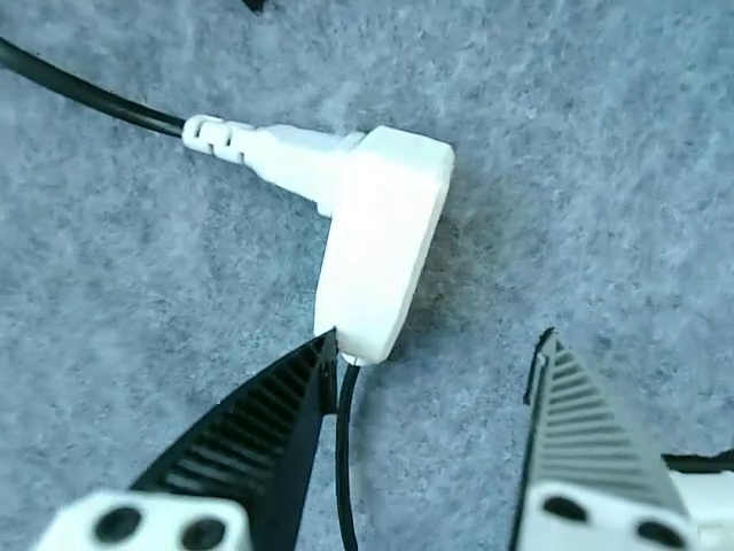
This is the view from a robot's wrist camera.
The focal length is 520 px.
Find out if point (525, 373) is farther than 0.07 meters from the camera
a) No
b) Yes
b
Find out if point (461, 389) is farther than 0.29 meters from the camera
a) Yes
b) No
b
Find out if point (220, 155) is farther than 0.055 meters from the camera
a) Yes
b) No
a
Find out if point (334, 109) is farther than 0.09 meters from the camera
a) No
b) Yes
b
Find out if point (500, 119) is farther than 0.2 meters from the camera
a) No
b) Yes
a
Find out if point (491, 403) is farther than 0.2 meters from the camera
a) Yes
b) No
b
